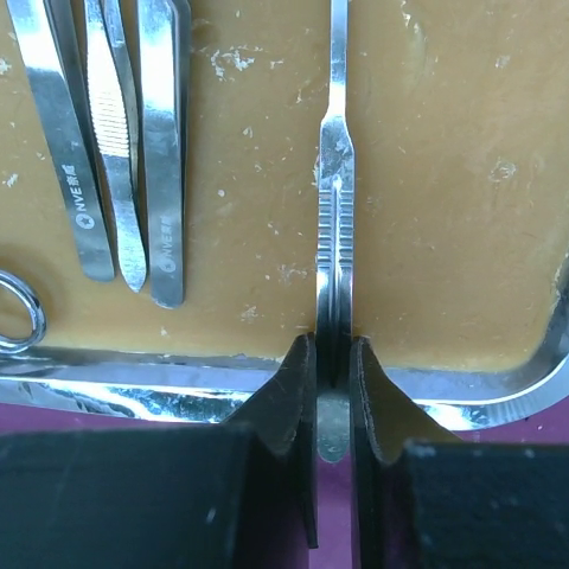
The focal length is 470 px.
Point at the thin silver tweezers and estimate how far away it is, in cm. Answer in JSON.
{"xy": [165, 24], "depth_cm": 9.9}
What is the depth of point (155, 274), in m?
0.136
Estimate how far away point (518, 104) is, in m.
0.113
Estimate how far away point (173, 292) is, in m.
0.139
